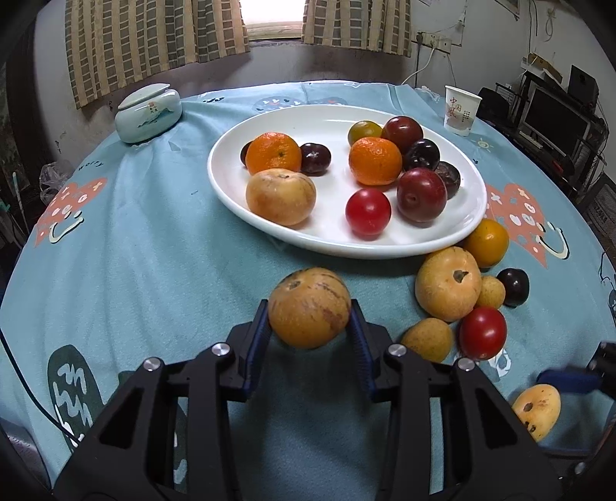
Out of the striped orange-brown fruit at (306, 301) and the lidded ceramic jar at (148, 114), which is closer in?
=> The striped orange-brown fruit.
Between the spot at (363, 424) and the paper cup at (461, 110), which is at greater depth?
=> The paper cup at (461, 110).
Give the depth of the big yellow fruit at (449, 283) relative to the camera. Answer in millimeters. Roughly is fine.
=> About 112 millimeters.
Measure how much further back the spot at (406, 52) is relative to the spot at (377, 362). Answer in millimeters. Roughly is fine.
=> About 607 millimeters.
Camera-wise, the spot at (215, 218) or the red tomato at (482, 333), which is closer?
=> The red tomato at (482, 333).
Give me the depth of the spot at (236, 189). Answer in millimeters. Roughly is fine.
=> About 180 millimeters.
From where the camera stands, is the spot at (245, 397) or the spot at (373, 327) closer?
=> The spot at (245, 397).
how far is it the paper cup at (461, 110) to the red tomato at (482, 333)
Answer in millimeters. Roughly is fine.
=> About 385 millimeters.
